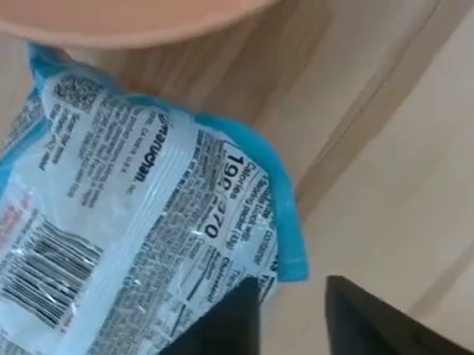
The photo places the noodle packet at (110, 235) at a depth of 12.5 cm.
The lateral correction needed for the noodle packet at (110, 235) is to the left.
